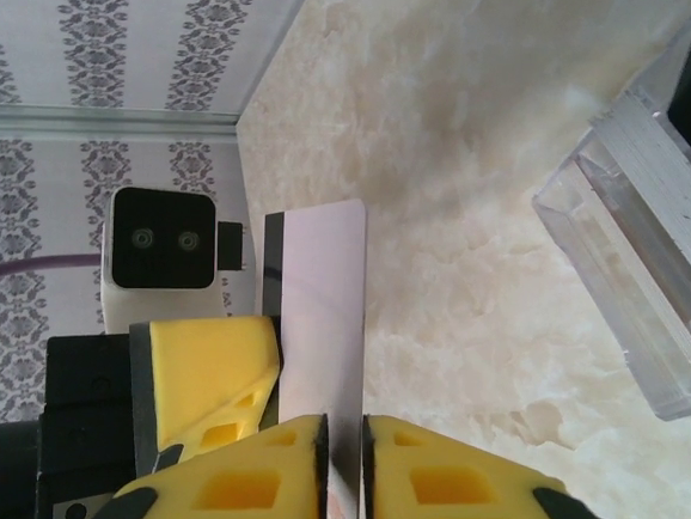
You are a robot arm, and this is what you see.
Input: I'm trying to tell which is farther from the camera, pixel <611, 2> or pixel <497, 462>.
Output: It would be pixel <611, 2>.
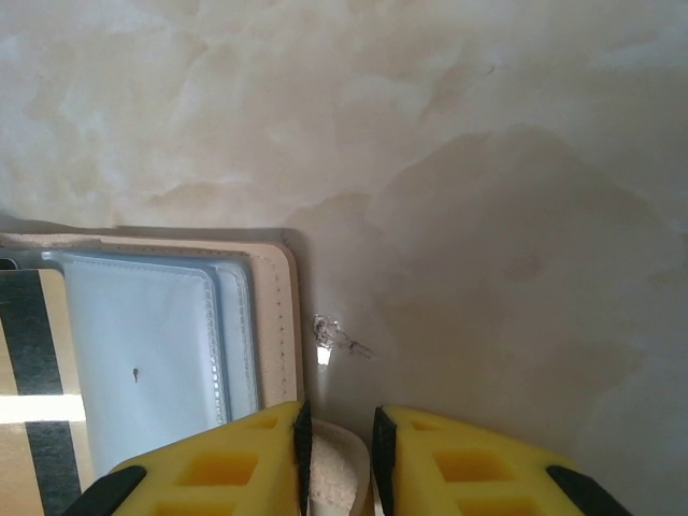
Input: I'm trying to tell which is farther from the camera, pixel <255, 72> or pixel <564, 25>.
Output: It would be pixel <255, 72>.
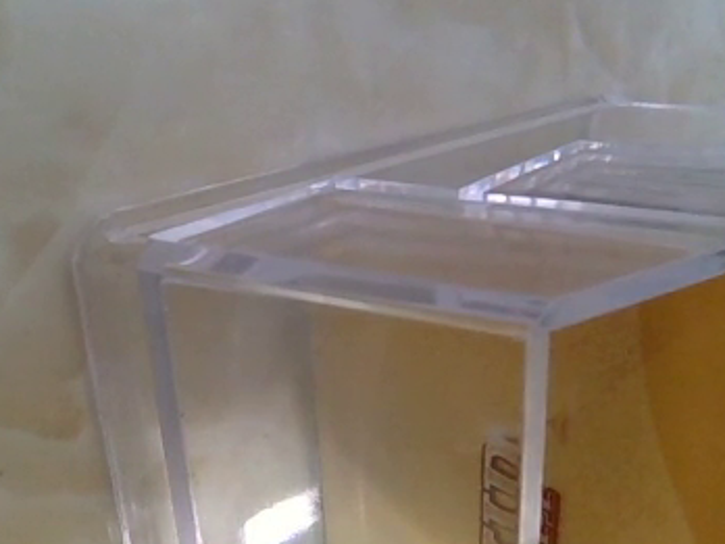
Input: I'm trying to tell which is farther from the camera, pixel <694, 61> or pixel <230, 353>.
Output: It would be pixel <694, 61>.
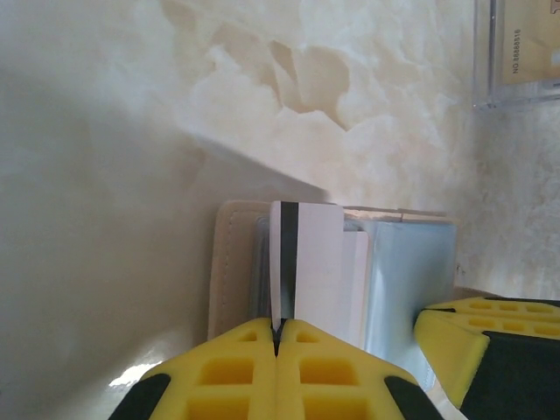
Input: I'm trying to tell which is farther from the camera, pixel <531, 52> or pixel <294, 119>.
Output: It would be pixel <531, 52>.
